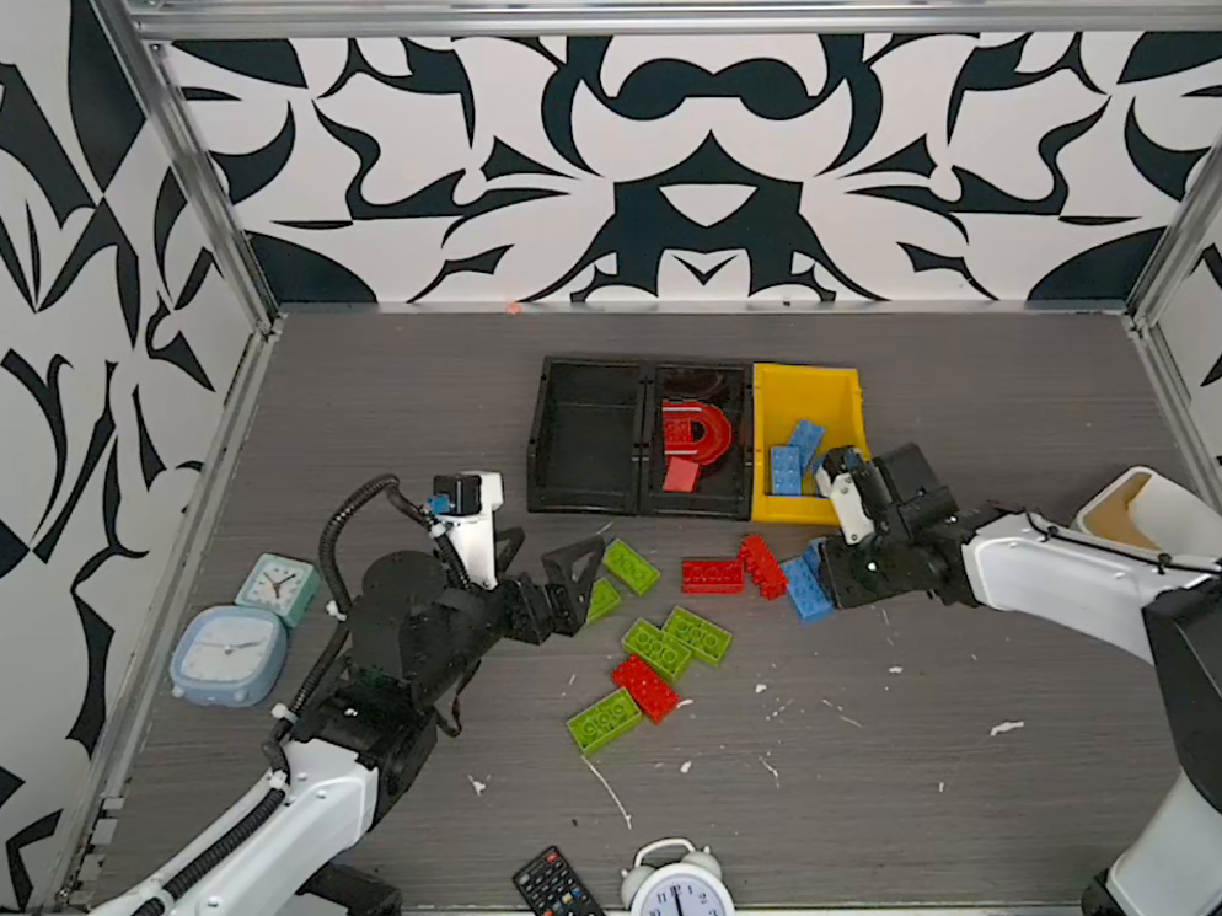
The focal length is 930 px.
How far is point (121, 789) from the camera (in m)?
0.863
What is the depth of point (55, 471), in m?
0.870
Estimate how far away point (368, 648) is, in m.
0.631
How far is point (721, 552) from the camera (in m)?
1.011
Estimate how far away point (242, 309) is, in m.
1.249
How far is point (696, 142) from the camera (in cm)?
110.1
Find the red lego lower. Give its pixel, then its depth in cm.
(657, 698), 88.8 cm
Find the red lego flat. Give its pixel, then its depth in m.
(701, 576), 0.979 m
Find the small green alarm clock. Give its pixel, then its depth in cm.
(288, 587), 95.9 cm
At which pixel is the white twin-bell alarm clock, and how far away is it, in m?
(676, 893), 0.769 m
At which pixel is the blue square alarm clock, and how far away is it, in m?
(221, 655), 0.898 m
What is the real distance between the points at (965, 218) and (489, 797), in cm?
88.1
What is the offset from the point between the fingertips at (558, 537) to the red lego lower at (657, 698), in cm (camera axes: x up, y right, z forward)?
-16.2, 8.7, 5.8
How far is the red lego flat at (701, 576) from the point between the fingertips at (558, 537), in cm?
20.9
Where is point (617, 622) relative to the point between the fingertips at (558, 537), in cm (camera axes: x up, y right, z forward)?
-10.2, 4.7, 11.5
